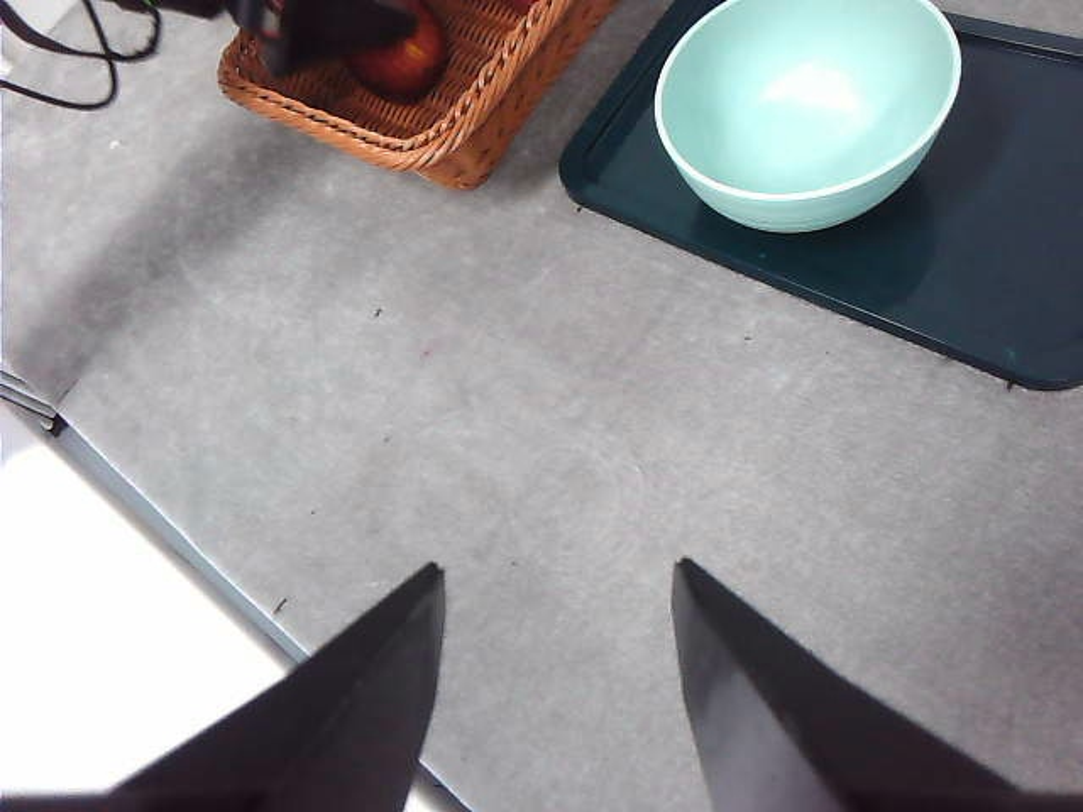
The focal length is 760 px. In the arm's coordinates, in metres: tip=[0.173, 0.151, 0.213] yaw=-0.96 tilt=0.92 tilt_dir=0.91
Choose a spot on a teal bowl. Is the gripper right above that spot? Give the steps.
Teal bowl: at (808, 105)
Where the gripper would land: (737, 716)
Gap right in the image: about 0.063 m
Gap up in the image: about 0.268 m
Image right, in the arm's axes = (cos(yaw), sin(yaw)) = (cos(-0.96), sin(-0.96)) = (0.574, -0.819)
Image up, in the arm's axes = (-sin(yaw), cos(yaw)) = (0.819, 0.574)
Move = gap right * image right + gap up * image up = 0.063 * (0.574, -0.819) + 0.268 * (0.819, 0.574) = (0.256, 0.102) m
New position = tip + move = (0.173, 0.151) + (0.256, 0.102) = (0.429, 0.253) m
Distance to move = sqrt(0.256^2 + 0.102^2) = 0.276 m
Lined up (within 0.02 m)? 0.276 >= 0.02, so no
